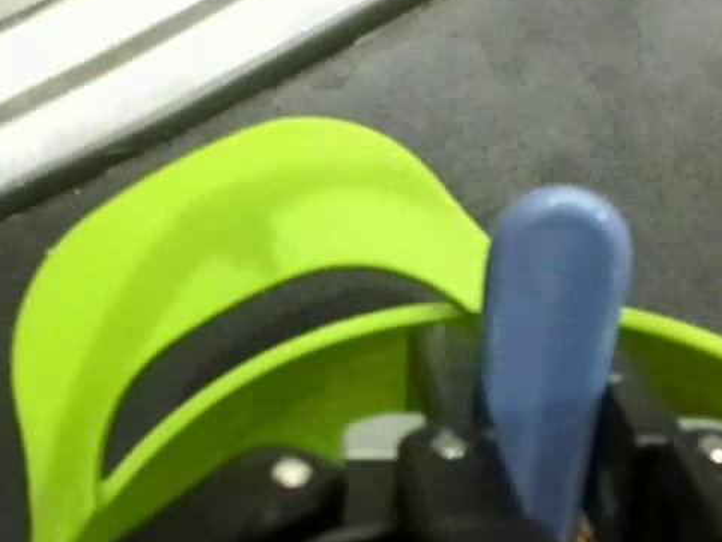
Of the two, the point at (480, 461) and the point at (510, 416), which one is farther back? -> The point at (510, 416).
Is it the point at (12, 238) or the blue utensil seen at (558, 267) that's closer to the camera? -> The blue utensil seen at (558, 267).
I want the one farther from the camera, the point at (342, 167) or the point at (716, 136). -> The point at (716, 136).
